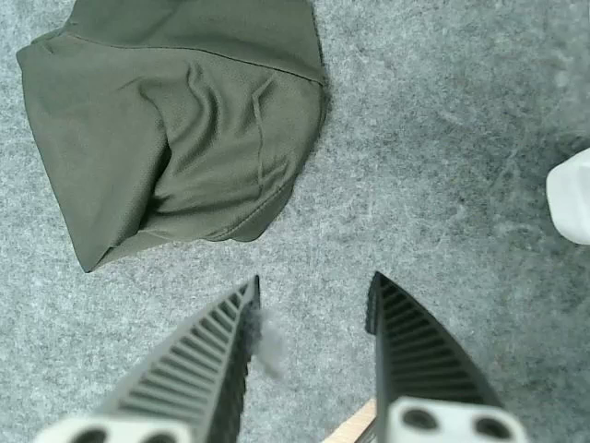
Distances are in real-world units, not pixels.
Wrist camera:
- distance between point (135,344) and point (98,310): 3.4 cm
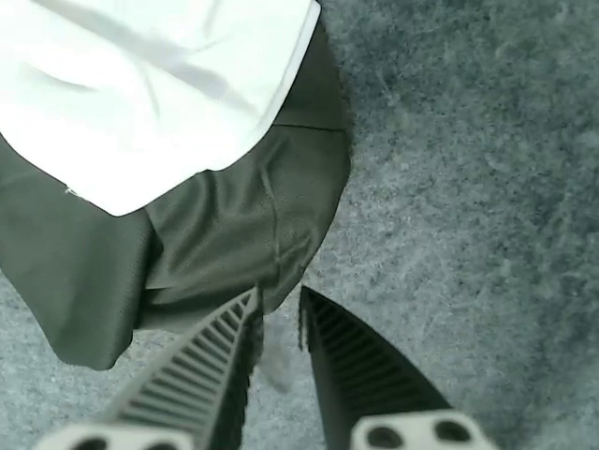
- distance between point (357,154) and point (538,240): 10.0 cm
